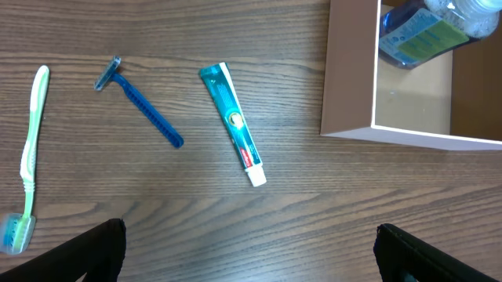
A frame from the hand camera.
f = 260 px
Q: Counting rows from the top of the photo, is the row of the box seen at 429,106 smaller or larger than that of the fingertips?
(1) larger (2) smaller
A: (2) smaller
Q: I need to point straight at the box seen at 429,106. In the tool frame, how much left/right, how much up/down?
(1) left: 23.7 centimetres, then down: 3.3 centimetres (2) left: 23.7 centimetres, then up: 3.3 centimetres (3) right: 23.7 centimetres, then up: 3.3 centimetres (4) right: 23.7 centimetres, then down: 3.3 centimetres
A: (4) right: 23.7 centimetres, then down: 3.3 centimetres
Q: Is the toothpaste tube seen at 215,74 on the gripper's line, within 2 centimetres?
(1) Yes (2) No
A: (2) No
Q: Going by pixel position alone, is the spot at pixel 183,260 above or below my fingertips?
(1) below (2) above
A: (1) below
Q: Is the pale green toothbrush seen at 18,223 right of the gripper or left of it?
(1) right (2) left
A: (2) left
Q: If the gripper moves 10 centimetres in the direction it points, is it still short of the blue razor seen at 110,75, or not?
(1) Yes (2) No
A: (1) Yes
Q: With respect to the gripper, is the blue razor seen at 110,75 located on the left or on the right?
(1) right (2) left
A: (2) left
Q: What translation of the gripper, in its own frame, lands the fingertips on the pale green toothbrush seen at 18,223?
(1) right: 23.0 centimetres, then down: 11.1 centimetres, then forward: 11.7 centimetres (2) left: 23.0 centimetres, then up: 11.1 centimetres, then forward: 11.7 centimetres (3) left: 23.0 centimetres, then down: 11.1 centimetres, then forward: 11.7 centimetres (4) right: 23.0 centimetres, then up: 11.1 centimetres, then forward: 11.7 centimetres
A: (3) left: 23.0 centimetres, then down: 11.1 centimetres, then forward: 11.7 centimetres
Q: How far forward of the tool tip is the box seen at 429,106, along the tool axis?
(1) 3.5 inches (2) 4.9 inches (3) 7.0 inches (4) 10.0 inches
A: (4) 10.0 inches
